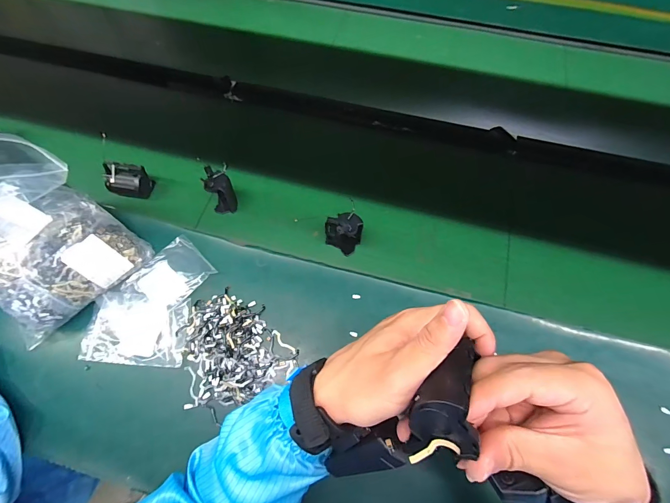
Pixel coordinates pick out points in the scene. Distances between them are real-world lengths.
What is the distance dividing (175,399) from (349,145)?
21.44 inches

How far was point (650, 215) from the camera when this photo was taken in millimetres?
931

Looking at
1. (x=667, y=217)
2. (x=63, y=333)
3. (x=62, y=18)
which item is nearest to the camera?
(x=63, y=333)

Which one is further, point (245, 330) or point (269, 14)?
point (269, 14)

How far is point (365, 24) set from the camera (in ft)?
2.370

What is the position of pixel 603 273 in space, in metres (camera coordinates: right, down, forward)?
(0.407, 0.033, 0.489)

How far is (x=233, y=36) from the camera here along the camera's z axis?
36.93 inches

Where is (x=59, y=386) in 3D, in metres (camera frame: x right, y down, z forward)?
(-0.369, 0.181, 0.434)

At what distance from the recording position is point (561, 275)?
1.618 ft

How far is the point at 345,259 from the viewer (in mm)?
516

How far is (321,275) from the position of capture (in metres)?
0.483

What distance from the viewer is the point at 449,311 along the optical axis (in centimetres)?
20.1

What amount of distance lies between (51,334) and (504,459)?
569 millimetres

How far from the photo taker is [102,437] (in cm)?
41.3

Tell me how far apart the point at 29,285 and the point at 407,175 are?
2.136ft

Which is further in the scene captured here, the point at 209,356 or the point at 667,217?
the point at 667,217

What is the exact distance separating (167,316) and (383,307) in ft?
1.029

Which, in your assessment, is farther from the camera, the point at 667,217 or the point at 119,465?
the point at 667,217

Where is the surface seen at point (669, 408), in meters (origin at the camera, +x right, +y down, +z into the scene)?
(0.430, 0.201, 0.414)

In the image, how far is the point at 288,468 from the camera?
0.808 feet

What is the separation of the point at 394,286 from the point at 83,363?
0.447m

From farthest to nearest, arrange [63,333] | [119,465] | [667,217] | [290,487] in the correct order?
[667,217] → [63,333] → [119,465] → [290,487]

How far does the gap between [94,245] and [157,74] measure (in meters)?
0.416
